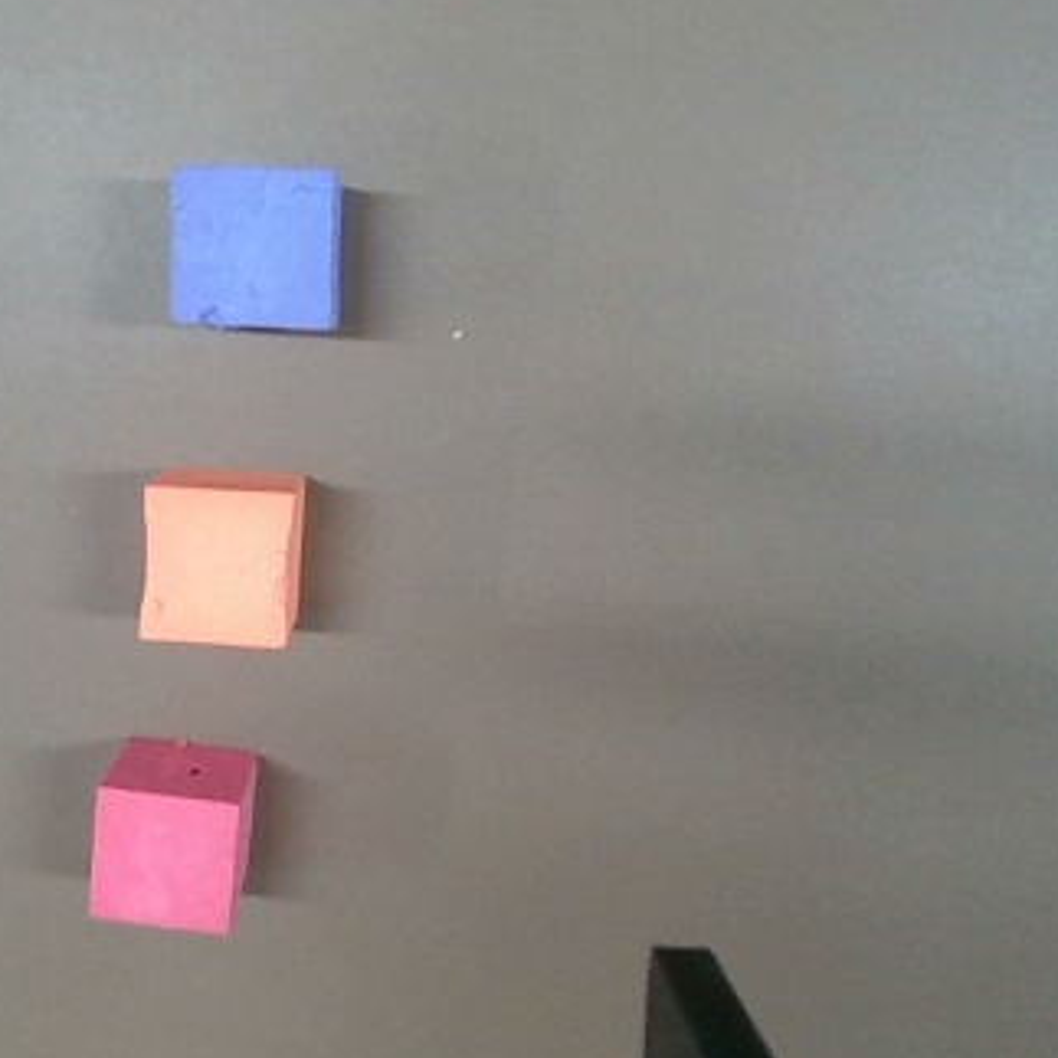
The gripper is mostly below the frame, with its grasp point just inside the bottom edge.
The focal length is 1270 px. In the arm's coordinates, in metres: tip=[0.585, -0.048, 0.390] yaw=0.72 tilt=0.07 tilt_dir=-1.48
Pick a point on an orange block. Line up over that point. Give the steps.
Orange block: pixel (224, 558)
Spot straight below the gripper: (370, 548)
Gap right in the picture ≈ -0.055 m
Gap up in the picture ≈ 0.007 m
Picture right, in the arm's axes = (cos(yaw), sin(yaw)) = (cos(0.72), sin(0.72)) = (0.752, 0.659)
Picture up, in the arm's axes = (-sin(yaw), cos(yaw)) = (-0.659, 0.752)
Move = gap right × picture right + gap up × picture up = -0.055 × (0.752, 0.659) + 0.007 × (-0.659, 0.752) = (-0.046, -0.031) m
Target = tip + move = (0.585, -0.048) + (-0.046, -0.031) = (0.539, -0.079) m
Distance to move = √((-0.046)² + (-0.031)²) = 0.055 m
Already lined up (within 0.02 m)? 0.055 ≥ 0.02, so no
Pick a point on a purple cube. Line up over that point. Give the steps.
Purple cube: pixel (257, 247)
Spot straight below the gripper: (370, 548)
Gap right in the picture ≈ -0.038 m
Gap up in the picture ≈ 0.125 m
Picture right, in the arm's axes = (cos(yaw), sin(yaw)) = (cos(0.72), sin(0.72)) = (0.752, 0.659)
Picture up, in the arm's axes = (-sin(yaw), cos(yaw)) = (-0.659, 0.752)
Move = gap right × picture right + gap up × picture up = -0.038 × (0.752, 0.659) + 0.125 × (-0.659, 0.752) = (-0.111, 0.069) m
Target = tip + move = (0.585, -0.048) + (-0.111, 0.069) = (0.474, 0.021) m
Distance to move = √((-0.111)² + 0.069²) = 0.131 m
Already lined up (within 0.02 m)? 0.131 ≥ 0.02, so no
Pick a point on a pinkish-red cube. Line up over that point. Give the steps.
Pinkish-red cube: pixel (171, 840)
Spot straight below the gripper: (370, 548)
Gap right in the picture ≈ -0.082 m
Gap up in the picture ≈ -0.112 m
Picture right, in the arm's axes = (cos(yaw), sin(yaw)) = (cos(0.72), sin(0.72)) = (0.752, 0.659)
Picture up, in the arm's axes = (-sin(yaw), cos(yaw)) = (-0.659, 0.752)
Move = gap right × picture right + gap up × picture up = -0.082 × (0.752, 0.659) + (-0.112) × (-0.659, 0.752) = (0.012, -0.138) m
Target = tip + move = (0.585, -0.048) + (0.012, -0.138) = (0.597, -0.186) m
Distance to move = √(0.012² + (-0.138)²) = 0.139 m
Already lined up (within 0.02 m)? 0.139 ≥ 0.02, so no
